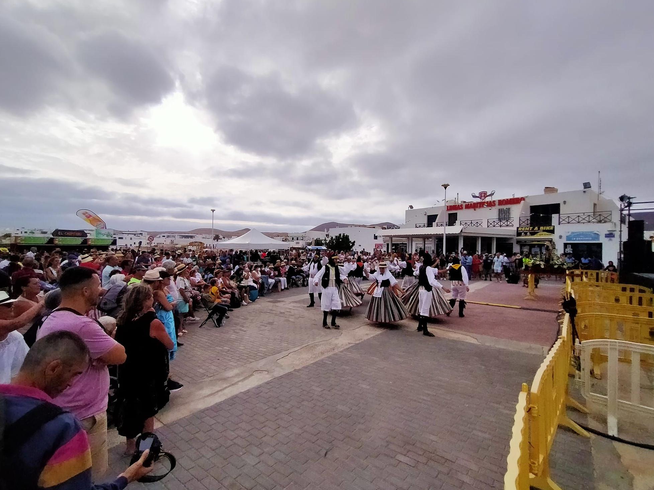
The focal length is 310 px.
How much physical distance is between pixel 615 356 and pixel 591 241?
26229 mm

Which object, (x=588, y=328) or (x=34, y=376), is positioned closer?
(x=34, y=376)

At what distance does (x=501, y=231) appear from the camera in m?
28.0

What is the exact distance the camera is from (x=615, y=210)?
26.5 m

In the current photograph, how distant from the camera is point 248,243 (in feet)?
57.6

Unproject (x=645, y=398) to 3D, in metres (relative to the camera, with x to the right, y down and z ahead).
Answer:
(4.27, 2.07, 4.16)

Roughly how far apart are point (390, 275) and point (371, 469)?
544cm

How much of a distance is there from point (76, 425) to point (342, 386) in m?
3.88

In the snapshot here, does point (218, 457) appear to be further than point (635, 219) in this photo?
No

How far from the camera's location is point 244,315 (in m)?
9.30

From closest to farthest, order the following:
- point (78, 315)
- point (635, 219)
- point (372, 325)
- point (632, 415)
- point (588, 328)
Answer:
1. point (78, 315)
2. point (632, 415)
3. point (588, 328)
4. point (372, 325)
5. point (635, 219)

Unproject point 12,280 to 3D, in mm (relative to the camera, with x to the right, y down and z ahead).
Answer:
(-3802, 429, 3811)

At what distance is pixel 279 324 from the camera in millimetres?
8200

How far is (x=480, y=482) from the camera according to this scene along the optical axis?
280cm

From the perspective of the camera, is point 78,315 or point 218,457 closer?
point 78,315

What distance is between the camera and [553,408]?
2.94 meters

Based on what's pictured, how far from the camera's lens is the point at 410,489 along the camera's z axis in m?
2.72

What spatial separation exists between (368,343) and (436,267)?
31.6ft

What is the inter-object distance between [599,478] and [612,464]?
35cm

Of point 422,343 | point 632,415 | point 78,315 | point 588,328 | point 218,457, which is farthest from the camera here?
point 422,343

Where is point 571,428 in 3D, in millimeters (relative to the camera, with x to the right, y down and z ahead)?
(2815, 2117, 3583)

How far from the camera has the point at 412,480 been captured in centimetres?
283

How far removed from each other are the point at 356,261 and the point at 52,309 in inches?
472
